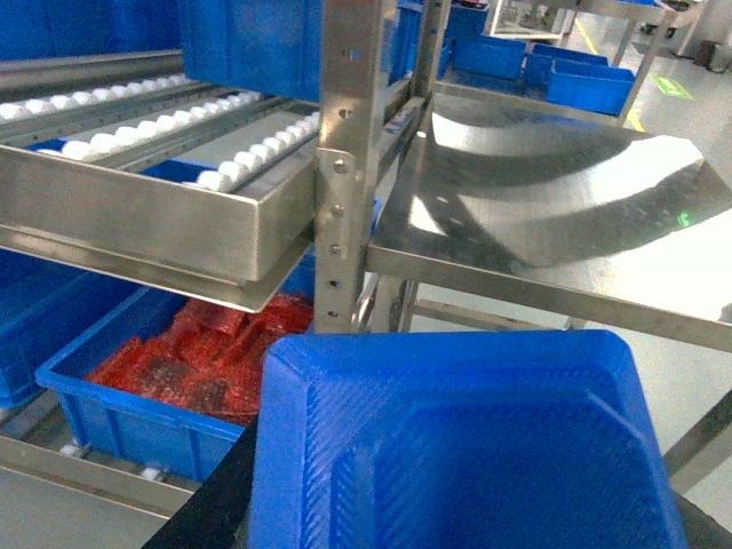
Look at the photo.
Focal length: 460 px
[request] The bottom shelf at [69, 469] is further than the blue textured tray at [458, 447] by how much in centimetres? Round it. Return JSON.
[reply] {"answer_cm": 66}
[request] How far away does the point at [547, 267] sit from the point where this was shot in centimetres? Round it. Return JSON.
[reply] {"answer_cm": 55}
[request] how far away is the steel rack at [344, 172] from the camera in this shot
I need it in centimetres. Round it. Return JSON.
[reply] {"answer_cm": 44}
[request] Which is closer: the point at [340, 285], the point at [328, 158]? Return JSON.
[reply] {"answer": "point at [328, 158]"}
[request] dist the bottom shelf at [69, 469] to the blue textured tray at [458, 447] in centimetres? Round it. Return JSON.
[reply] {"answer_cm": 87}
